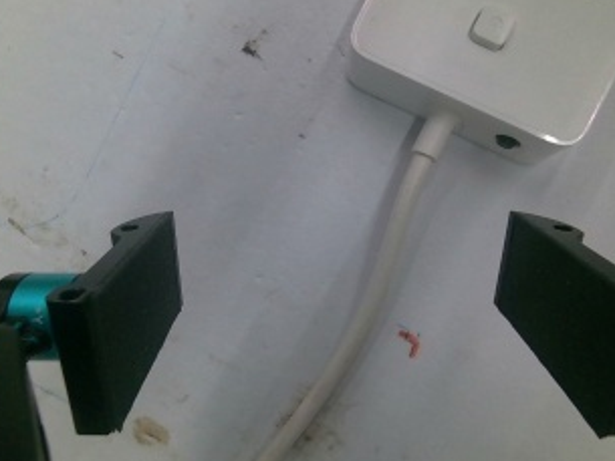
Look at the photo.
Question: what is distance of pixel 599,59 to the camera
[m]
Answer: around 0.144 metres

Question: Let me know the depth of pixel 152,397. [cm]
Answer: around 17.5 centimetres

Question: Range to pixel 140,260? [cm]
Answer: around 8.7 centimetres

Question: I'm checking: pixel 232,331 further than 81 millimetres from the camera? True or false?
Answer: true

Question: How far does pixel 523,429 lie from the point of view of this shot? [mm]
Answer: around 166 millimetres

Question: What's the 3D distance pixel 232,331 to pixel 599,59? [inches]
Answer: around 6.4 inches

